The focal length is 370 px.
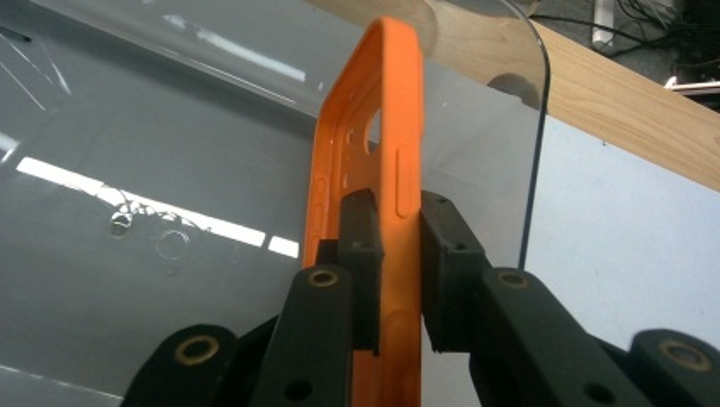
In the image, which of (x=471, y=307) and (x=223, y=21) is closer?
(x=471, y=307)

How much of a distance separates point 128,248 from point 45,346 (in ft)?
0.139

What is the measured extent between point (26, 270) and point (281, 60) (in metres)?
0.141

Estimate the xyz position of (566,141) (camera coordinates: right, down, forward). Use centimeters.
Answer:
(13.0, -3.9, 22.9)

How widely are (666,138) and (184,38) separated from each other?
34.7 centimetres

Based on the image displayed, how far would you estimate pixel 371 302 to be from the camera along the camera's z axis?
78 millimetres

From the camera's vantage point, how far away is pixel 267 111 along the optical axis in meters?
0.180

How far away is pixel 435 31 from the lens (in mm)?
240

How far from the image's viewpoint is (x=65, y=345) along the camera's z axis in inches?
5.27

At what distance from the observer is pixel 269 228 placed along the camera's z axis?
16.5 cm

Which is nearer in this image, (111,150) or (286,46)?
(111,150)

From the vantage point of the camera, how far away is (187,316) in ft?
0.482

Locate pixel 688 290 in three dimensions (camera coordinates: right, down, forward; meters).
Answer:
(0.199, 0.053, 0.221)

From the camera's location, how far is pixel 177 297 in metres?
0.148

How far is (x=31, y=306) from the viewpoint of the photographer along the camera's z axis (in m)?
0.135

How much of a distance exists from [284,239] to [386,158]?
8.5 centimetres

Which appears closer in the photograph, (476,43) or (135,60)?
(135,60)
